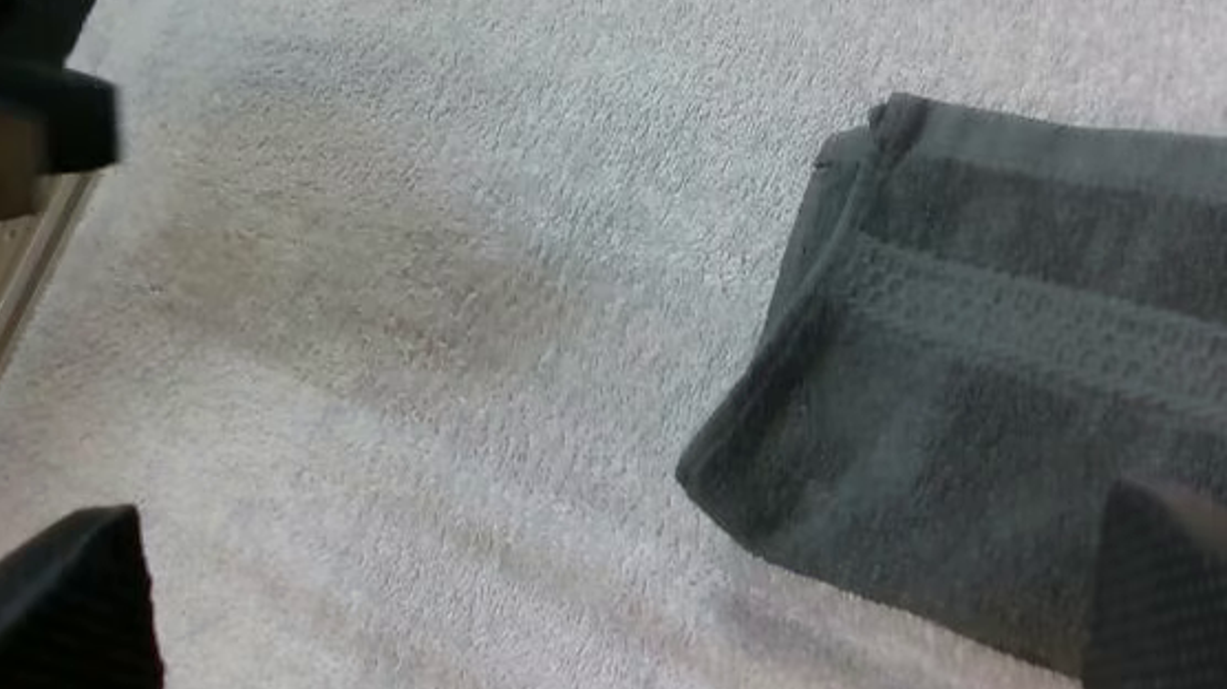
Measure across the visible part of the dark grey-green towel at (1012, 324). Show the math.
Actual size ≈ 15.2 cm
Opposite edges: (903, 609), (1087, 131)
Size in the image = √((1087 − 903)² + (609 − 131)²) = 512 px
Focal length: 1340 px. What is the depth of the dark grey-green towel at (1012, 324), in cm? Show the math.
Depth = focal length × actual size ÷ size in the image = 1340 × 15.2 ÷ 512 = 39.8 cm
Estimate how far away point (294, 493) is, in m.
0.521
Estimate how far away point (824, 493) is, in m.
0.398
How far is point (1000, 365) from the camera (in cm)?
39.1
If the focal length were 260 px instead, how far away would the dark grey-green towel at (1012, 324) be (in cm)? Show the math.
Depth = focal length × actual size ÷ size in the image = 260 × 15.2 ÷ 512 = 7.7 cm
